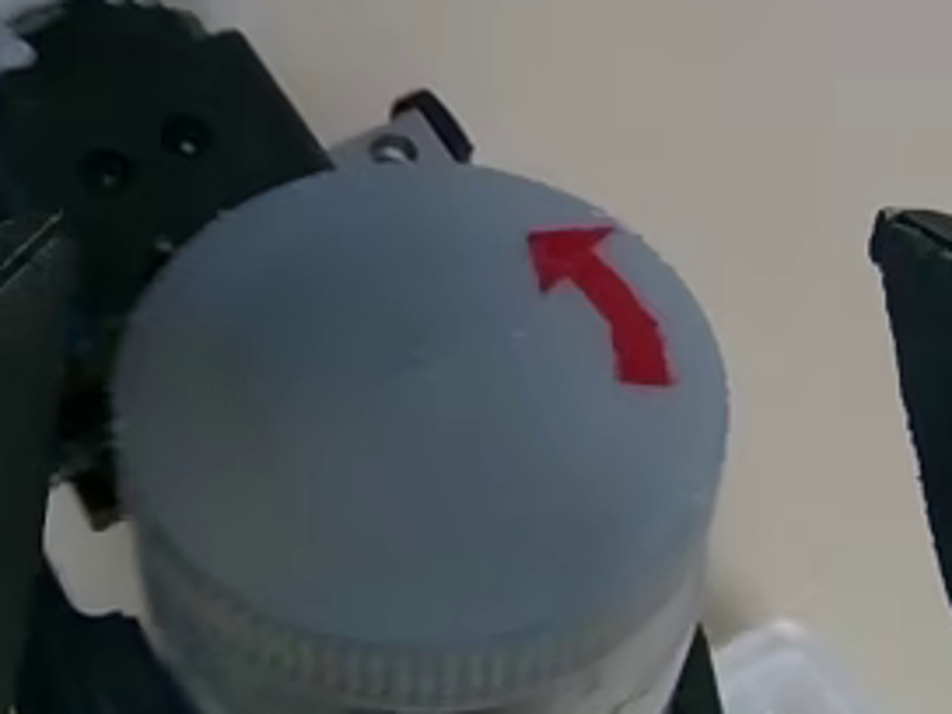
If y coordinates were measured upward from the bottom edge of the photo, which of the round grey cap seen at (421,407) or the red arrow would have the smaller y?
Options: the red arrow | the round grey cap
the round grey cap
Reading the photo as a north-up map, which of the red arrow or the round grey cap seen at (421,407) would you reach first when walking in from its northern edge?
Options: the round grey cap | the red arrow
the red arrow
